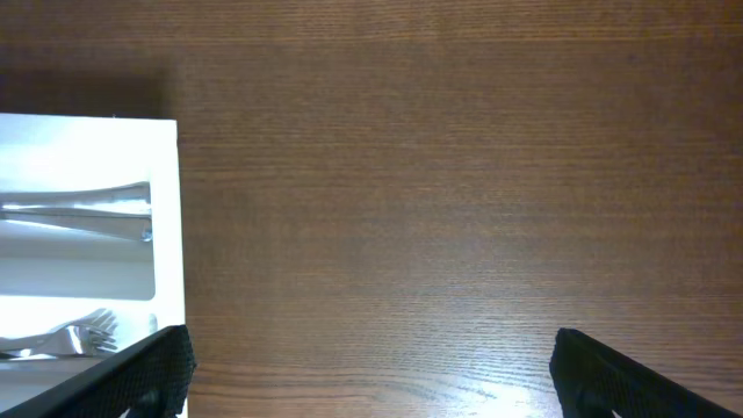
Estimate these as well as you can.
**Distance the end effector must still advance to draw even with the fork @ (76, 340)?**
14.6 cm

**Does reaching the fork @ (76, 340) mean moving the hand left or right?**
left

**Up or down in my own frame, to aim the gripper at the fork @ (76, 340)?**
down

